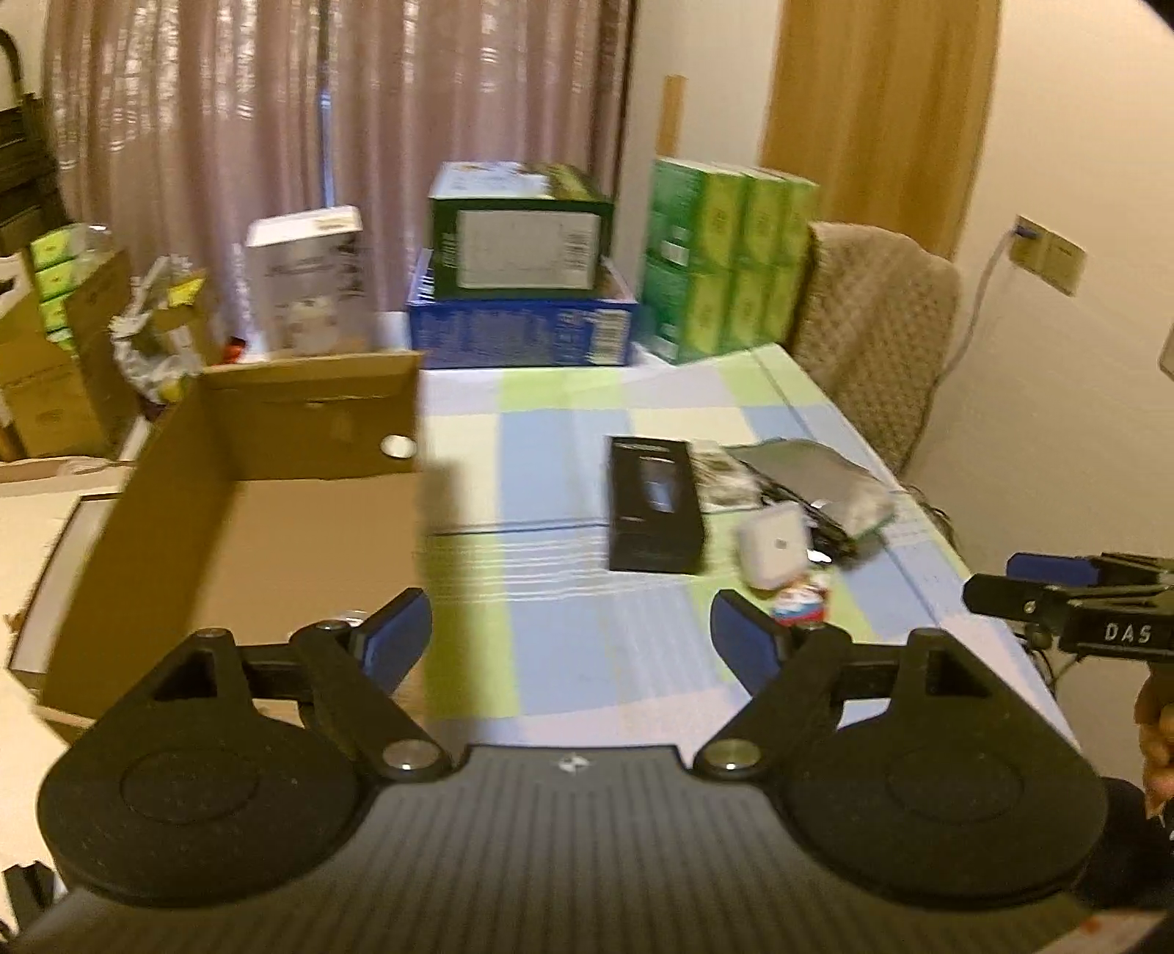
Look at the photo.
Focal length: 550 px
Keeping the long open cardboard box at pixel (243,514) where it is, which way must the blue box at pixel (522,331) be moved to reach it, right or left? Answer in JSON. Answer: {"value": "left"}
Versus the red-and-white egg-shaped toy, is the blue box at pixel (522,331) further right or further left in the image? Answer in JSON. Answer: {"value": "left"}
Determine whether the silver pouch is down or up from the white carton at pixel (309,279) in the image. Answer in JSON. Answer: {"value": "down"}
